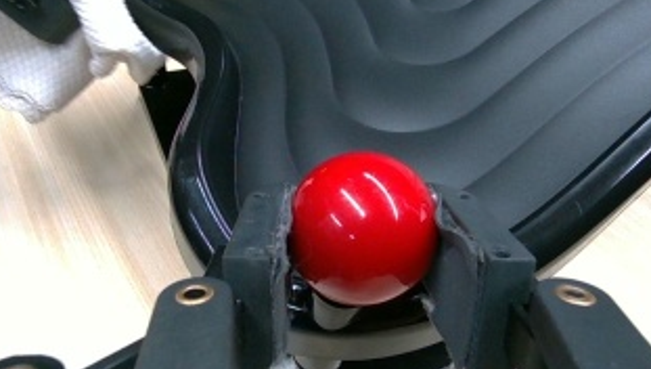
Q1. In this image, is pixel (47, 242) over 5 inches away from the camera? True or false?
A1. true

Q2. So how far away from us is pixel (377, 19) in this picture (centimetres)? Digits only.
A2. 17.9

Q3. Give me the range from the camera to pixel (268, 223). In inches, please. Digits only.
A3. 3.5

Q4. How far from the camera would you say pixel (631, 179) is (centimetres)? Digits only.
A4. 12.7

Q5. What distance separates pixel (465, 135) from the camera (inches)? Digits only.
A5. 5.9

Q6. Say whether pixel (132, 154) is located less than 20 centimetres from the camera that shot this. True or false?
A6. false

